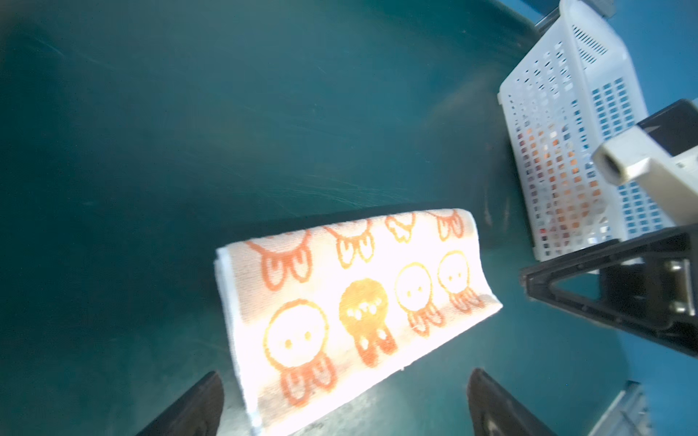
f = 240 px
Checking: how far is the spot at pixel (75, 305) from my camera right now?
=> 13.4 centimeters
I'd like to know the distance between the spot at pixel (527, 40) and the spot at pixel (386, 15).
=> 35.2 centimeters
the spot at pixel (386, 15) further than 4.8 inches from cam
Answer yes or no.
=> yes
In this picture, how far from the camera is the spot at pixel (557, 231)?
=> 32.7 centimeters
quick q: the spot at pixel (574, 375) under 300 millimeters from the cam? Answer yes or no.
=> no
